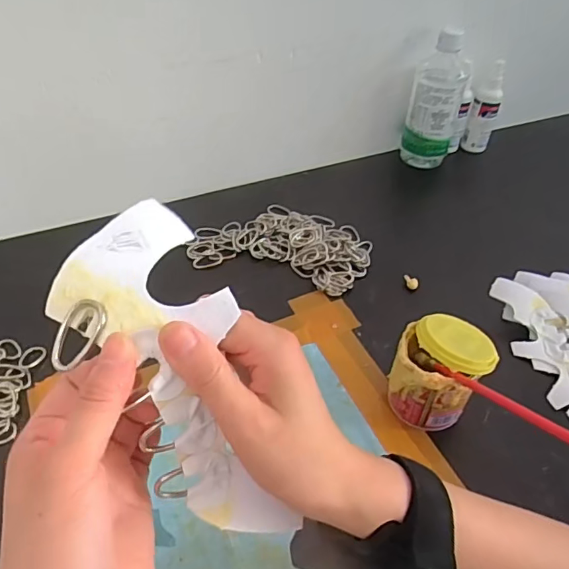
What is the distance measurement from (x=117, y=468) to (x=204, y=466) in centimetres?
4.2

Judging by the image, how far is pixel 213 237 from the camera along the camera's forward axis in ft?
1.962

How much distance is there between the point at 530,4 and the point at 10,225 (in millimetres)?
764

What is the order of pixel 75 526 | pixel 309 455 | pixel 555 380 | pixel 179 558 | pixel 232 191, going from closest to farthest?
1. pixel 75 526
2. pixel 309 455
3. pixel 179 558
4. pixel 555 380
5. pixel 232 191

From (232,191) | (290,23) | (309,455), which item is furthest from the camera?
(232,191)

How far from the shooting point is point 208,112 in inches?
23.96

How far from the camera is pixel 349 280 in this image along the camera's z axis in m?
0.547

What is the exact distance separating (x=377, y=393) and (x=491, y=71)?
0.506 metres

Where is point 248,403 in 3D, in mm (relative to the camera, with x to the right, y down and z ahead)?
(-16, 53, 223)

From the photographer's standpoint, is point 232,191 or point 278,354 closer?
point 278,354

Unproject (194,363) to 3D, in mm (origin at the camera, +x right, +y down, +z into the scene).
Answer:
(-39, 34, 220)

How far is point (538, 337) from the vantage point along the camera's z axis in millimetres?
497

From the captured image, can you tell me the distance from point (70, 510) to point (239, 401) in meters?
0.076

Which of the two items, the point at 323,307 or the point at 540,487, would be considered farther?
the point at 323,307

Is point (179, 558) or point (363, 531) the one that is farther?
point (179, 558)

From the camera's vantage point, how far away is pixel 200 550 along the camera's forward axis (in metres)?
0.358

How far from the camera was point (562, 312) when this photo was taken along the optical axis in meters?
0.507

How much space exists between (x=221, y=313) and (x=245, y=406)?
4.3cm

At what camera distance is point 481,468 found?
17.04 inches

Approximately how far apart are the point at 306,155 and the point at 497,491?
0.464m

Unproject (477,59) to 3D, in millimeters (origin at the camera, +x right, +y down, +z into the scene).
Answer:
(265, -309, 693)

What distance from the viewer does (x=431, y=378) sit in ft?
1.256

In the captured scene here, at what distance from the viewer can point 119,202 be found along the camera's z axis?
625 millimetres
